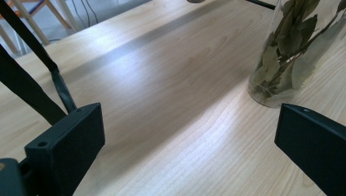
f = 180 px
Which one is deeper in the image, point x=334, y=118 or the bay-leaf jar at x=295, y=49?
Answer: point x=334, y=118
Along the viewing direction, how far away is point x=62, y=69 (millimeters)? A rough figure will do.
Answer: 304
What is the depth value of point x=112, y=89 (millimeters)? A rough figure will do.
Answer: 262
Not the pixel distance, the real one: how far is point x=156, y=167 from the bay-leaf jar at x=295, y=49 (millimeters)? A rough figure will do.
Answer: 181
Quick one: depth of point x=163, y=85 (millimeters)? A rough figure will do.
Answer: 259
